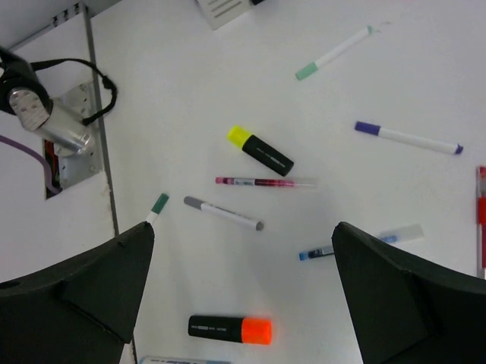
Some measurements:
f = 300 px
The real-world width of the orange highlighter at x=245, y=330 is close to twenty-six millimetres.
